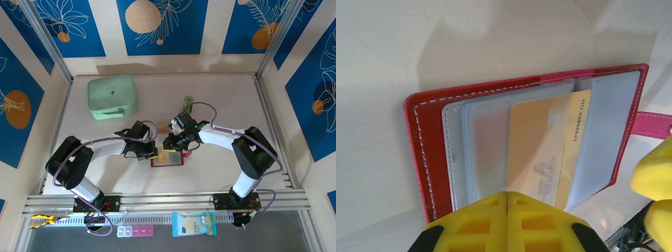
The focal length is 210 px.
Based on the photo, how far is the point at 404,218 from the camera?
0.085 metres

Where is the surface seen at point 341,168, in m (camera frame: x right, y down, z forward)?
(-0.052, 0.014, 0.065)

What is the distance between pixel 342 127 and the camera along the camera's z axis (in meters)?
0.061

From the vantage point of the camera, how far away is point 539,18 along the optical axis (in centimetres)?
8.6

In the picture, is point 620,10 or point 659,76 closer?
point 620,10

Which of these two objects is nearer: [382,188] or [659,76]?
[382,188]

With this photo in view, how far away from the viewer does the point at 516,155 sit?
95mm

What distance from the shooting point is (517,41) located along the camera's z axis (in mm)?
84

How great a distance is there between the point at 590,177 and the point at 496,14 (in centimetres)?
13.0

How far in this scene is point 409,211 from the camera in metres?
0.085

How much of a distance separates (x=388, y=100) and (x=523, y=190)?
7.7 cm

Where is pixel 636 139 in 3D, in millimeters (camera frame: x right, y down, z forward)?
(130, 13, 201)

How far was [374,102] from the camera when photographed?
63 mm

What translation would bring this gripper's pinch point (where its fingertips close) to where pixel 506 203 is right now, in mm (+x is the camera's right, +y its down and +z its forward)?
(-1, -5, -16)

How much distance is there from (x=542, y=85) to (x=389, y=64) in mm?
62

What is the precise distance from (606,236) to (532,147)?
0.253m

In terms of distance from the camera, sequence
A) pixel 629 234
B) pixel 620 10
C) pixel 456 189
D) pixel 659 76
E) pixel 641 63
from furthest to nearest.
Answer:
pixel 629 234, pixel 659 76, pixel 641 63, pixel 620 10, pixel 456 189

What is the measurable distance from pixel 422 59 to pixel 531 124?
5.1 cm

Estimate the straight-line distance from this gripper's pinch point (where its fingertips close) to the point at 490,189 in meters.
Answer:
0.010

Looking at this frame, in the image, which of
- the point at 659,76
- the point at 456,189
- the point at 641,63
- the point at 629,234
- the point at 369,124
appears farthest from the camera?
the point at 629,234

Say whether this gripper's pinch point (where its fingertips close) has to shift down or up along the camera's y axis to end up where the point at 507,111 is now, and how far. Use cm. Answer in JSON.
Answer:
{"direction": "up", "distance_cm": 4.1}

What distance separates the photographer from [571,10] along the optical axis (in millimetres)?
94

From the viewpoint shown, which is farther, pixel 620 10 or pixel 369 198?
pixel 620 10

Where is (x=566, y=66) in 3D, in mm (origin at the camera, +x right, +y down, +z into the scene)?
(32, -30, 106)

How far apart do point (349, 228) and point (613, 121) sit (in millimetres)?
154

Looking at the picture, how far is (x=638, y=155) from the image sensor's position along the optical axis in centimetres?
22.1

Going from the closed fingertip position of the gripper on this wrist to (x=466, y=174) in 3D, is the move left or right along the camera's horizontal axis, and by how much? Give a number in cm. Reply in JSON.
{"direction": "left", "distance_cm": 1.7}
